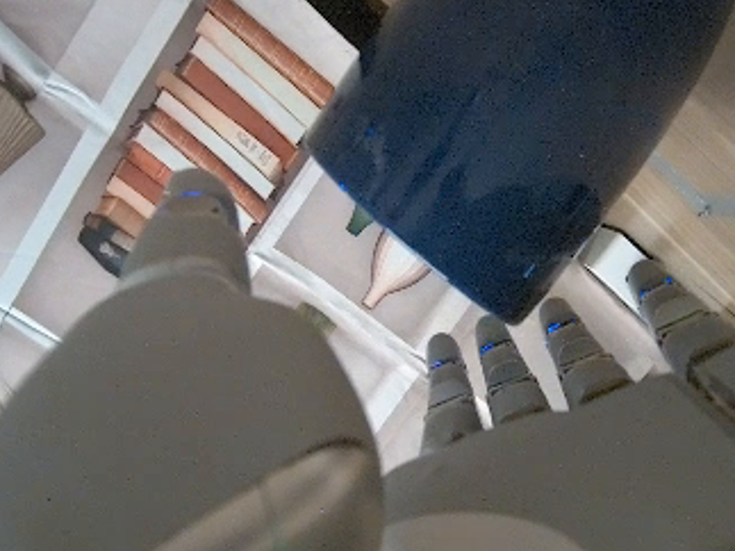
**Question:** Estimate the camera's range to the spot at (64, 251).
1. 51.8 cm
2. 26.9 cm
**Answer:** 1

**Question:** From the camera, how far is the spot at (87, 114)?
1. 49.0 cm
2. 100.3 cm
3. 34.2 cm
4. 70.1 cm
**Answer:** 1

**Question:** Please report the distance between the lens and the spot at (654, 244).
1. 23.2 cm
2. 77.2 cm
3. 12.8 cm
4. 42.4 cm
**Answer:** 4

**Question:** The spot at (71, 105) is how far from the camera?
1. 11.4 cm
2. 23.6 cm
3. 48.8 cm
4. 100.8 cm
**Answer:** 3

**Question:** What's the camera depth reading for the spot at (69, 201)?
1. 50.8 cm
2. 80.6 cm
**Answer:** 1

